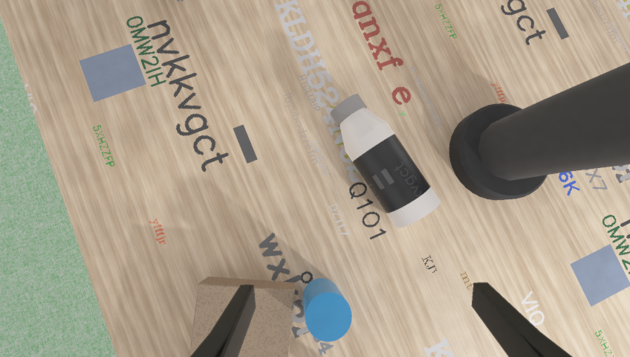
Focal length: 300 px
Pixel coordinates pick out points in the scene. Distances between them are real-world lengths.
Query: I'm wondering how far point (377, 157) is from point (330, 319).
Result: 5.0 in
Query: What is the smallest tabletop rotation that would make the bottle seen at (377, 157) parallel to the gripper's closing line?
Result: 58 deg
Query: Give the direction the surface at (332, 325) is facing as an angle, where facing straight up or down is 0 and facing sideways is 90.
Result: 0 deg
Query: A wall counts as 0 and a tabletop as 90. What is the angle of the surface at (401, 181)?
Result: 81 deg
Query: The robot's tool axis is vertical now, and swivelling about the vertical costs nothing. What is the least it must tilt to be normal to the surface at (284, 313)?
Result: 0 deg
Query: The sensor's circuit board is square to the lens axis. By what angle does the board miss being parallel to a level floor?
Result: 9 deg
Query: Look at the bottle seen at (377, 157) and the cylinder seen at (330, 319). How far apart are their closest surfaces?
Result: 2.8 in
